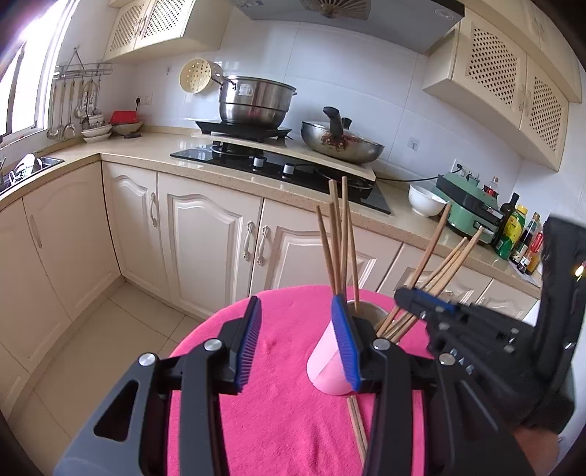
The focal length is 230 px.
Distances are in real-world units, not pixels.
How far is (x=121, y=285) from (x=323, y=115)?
1.453 meters

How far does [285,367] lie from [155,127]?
61.48 inches

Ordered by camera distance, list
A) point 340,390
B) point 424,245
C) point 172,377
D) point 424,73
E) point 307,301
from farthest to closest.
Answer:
point 424,73, point 424,245, point 307,301, point 340,390, point 172,377

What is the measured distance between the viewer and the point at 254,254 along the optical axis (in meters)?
0.713

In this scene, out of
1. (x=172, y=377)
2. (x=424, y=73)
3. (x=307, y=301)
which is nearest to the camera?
(x=172, y=377)

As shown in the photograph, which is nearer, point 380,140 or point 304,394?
point 304,394

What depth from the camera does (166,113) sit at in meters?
1.078

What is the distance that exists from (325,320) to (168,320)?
3.192 ft

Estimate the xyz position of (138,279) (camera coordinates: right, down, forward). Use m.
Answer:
(-0.840, 0.185, 0.991)

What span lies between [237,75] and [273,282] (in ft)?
3.493

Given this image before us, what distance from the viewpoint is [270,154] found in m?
0.843

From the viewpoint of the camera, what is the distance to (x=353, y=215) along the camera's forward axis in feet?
1.861

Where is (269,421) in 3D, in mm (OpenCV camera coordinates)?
(-29, 202, 199)

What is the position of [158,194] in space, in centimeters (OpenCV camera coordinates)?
(-48.9, -18.0, 68.5)

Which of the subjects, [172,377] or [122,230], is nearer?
[172,377]

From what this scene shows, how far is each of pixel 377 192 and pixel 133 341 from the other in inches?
49.87

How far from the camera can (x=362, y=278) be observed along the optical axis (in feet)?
2.186

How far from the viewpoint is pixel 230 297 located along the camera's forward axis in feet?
2.805

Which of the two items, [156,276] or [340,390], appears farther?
[156,276]

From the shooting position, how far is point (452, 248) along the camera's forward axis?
549 millimetres

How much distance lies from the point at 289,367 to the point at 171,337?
0.921 metres

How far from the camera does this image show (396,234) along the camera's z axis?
0.563m

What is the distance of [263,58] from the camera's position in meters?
0.847
